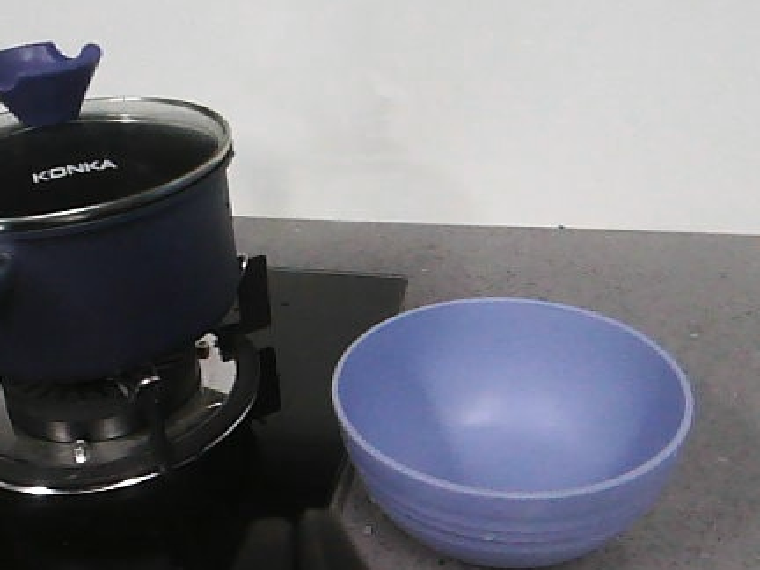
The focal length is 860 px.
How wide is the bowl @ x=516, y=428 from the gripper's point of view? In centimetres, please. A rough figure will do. approx. 13 cm
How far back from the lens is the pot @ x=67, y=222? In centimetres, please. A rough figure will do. approx. 36 cm
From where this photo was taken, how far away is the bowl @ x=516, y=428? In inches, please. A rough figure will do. approx. 17 in
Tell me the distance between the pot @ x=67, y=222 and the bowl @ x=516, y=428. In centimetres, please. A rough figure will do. approx. 24 cm
